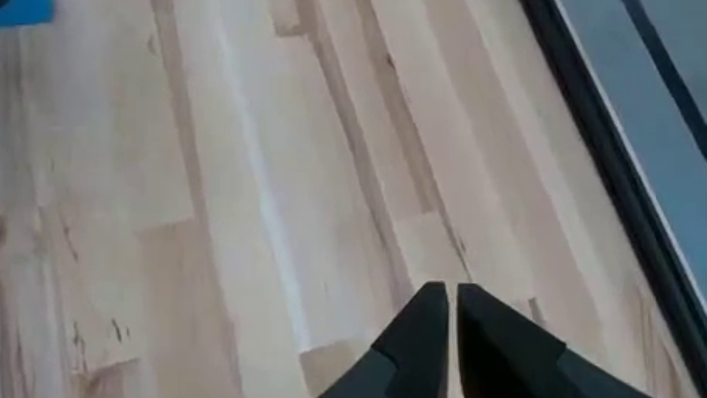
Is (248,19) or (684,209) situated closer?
(248,19)

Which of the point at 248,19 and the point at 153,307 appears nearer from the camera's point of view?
the point at 153,307

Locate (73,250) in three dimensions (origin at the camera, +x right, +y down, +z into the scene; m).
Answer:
(-0.180, 0.034, 0.344)

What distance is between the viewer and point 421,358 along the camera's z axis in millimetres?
69

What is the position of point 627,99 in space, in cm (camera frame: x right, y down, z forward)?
(94.2, -34.2, 166.4)

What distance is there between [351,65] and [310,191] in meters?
0.117

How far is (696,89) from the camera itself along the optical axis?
1720mm

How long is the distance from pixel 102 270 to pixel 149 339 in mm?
56

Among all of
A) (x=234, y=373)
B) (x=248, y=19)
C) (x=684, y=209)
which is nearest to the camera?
(x=234, y=373)

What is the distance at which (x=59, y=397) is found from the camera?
1.017ft

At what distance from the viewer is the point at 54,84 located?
0.389 m

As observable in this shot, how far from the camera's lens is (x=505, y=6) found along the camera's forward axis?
464 mm

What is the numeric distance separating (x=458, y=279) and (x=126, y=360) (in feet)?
0.733

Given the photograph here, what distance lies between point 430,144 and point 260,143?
0.427ft

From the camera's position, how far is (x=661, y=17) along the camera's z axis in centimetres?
182.4

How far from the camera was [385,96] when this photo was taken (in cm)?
41.3

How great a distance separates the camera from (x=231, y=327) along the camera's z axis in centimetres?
33.3

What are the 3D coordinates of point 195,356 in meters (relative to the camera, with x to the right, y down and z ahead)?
(-0.099, 0.100, 0.325)

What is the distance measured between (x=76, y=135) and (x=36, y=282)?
10.5 cm

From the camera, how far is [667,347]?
0.350 m

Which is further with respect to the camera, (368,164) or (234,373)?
(368,164)

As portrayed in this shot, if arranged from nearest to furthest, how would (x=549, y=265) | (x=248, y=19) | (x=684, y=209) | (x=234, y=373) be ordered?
(x=234, y=373)
(x=549, y=265)
(x=248, y=19)
(x=684, y=209)

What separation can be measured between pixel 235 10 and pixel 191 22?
3.7 centimetres
